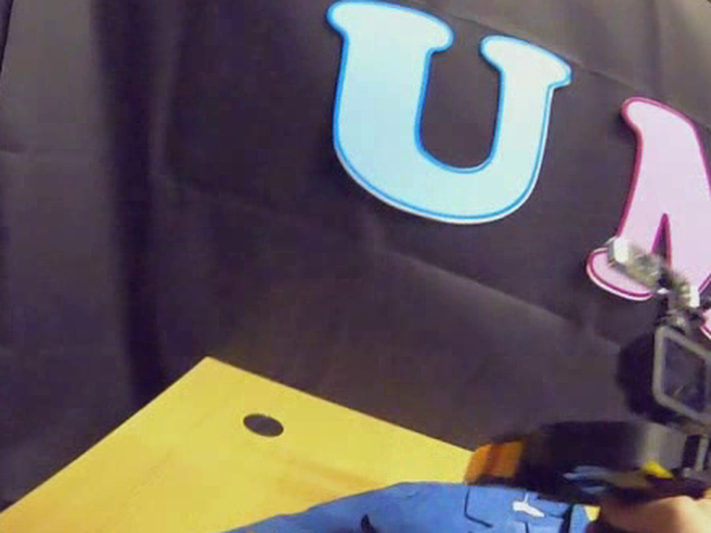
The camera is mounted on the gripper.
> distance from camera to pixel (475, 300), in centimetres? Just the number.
71.1
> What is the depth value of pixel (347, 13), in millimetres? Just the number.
620
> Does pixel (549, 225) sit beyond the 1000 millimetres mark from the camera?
Nope
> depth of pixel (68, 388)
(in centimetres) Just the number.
73.0
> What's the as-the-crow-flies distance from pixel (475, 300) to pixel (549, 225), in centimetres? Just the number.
15.8
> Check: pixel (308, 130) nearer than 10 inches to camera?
Nope
